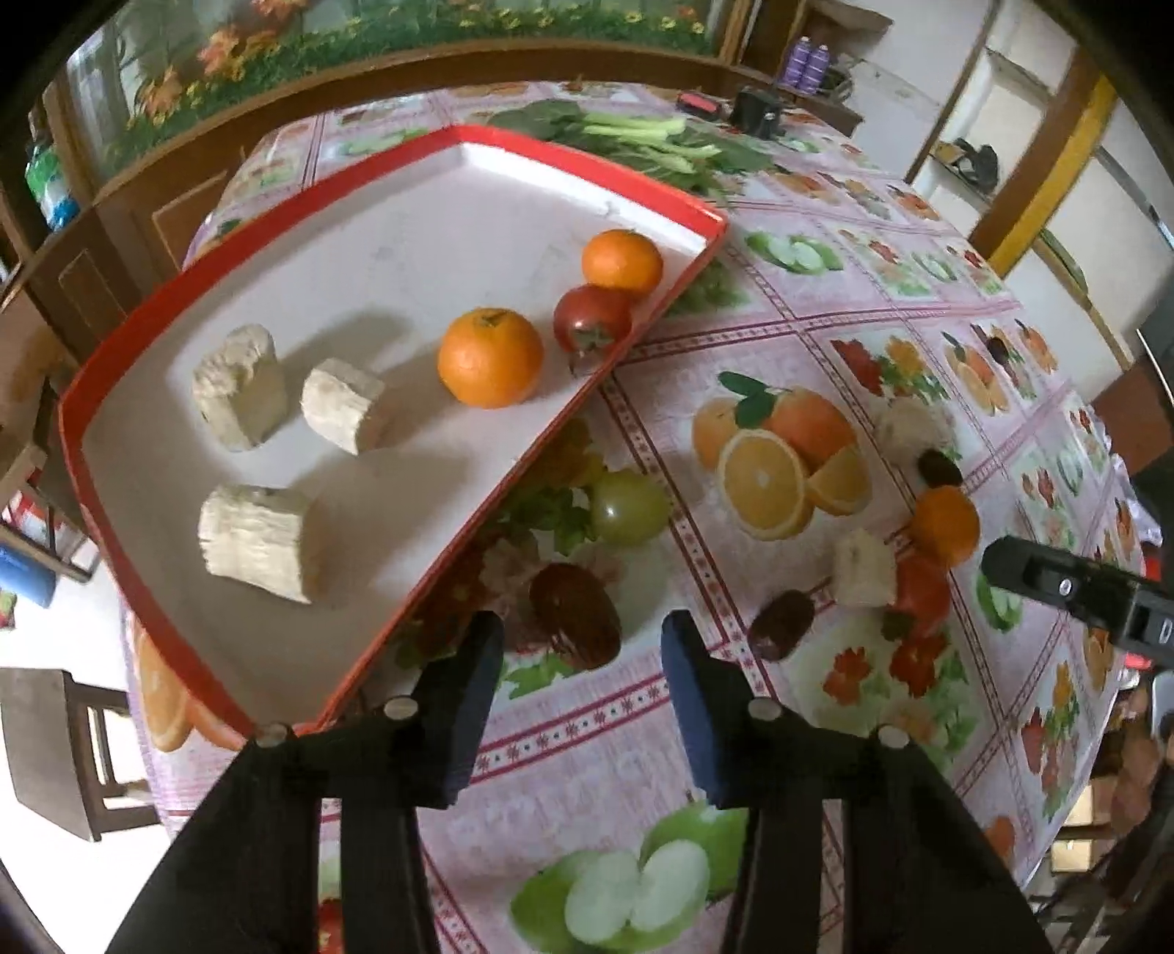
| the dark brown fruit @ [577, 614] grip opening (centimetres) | 2.1 |
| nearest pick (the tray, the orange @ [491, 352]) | orange |
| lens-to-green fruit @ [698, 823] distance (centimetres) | 11.2 |
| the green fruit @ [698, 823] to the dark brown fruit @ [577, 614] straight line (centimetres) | 8.0 |
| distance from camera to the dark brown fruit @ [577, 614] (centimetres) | 12.0 |
